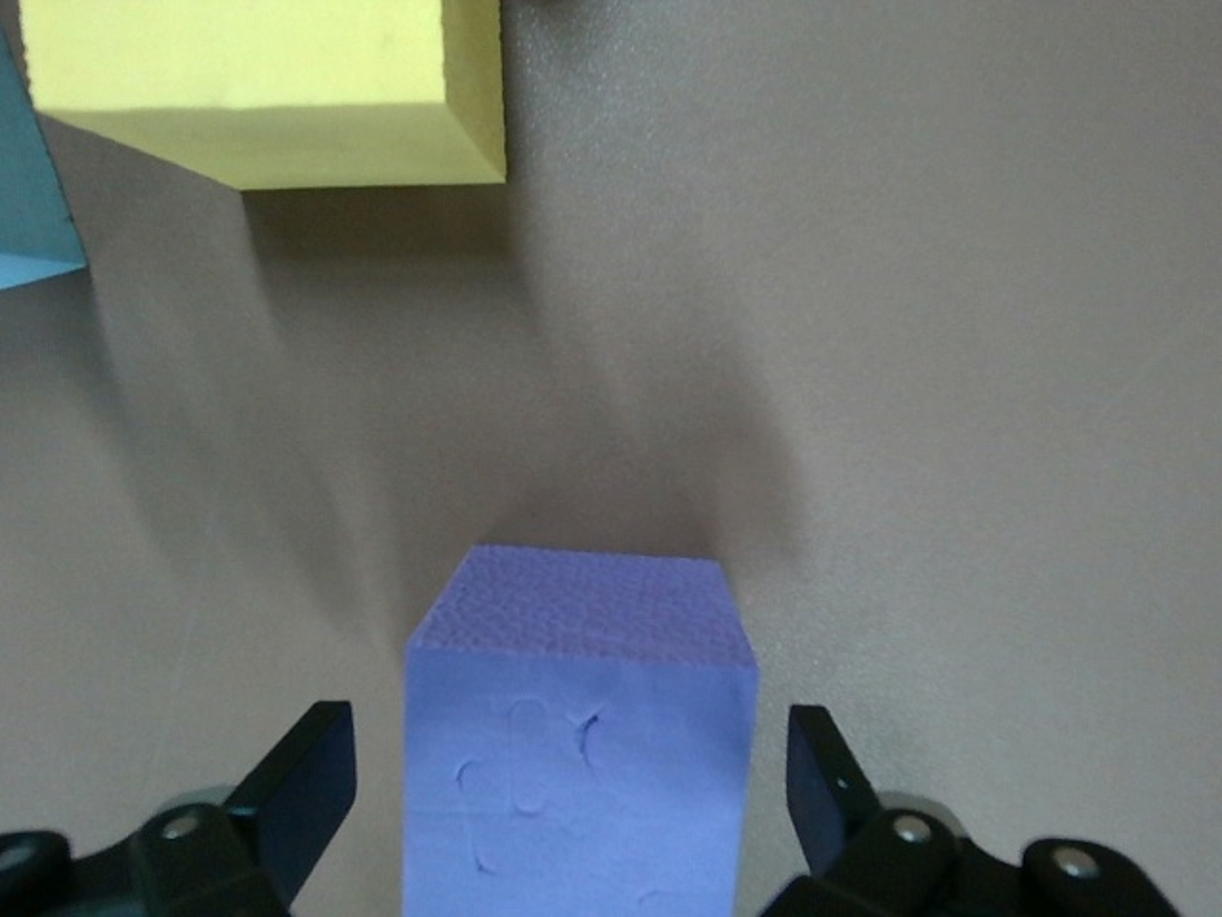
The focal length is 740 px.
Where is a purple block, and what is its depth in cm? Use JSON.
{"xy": [583, 686], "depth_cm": 12.4}
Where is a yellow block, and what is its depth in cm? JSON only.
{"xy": [256, 94], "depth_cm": 10.9}
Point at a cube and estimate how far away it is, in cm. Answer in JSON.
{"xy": [41, 243], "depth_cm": 16.1}
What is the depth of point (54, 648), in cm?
19.0
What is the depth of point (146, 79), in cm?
10.9
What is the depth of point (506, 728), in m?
0.125
